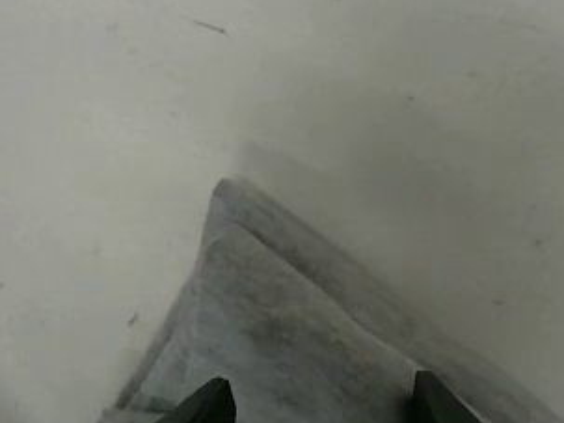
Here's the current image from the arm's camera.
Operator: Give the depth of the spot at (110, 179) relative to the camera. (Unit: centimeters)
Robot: 22 centimeters.
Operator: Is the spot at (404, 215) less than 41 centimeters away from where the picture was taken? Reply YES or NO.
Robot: YES.
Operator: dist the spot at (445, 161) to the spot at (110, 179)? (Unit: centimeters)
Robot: 10 centimeters.
